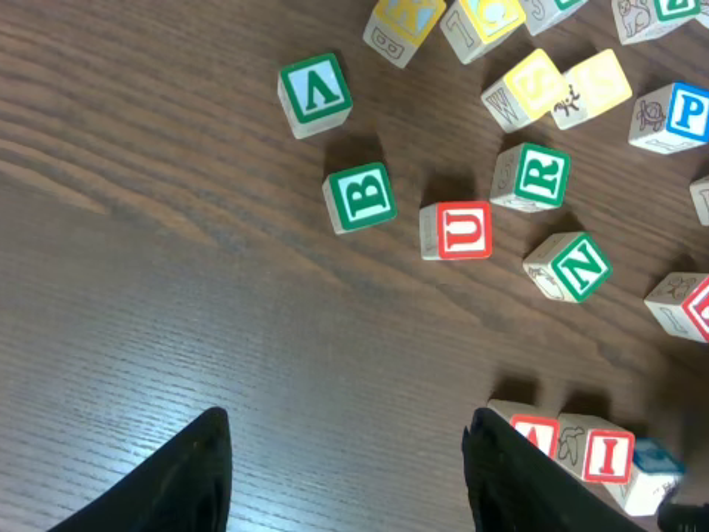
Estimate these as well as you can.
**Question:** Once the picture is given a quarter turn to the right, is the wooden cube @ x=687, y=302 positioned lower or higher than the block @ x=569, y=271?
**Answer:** Lower

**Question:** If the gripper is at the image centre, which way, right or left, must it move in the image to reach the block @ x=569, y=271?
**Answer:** Right

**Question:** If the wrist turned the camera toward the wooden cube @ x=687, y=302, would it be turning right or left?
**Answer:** Right

